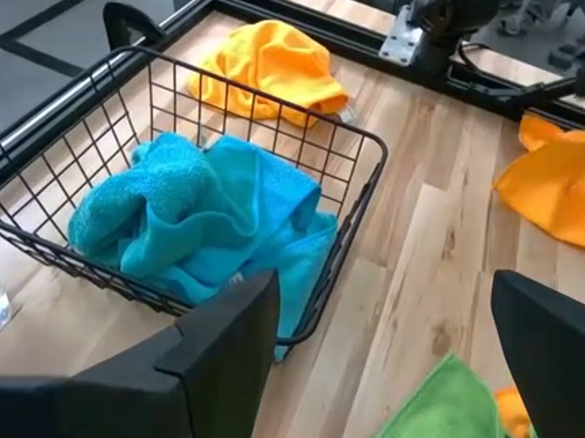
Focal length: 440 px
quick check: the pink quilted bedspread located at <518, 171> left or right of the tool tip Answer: no pink quilted bedspread visible
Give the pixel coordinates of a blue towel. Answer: <201, 219>
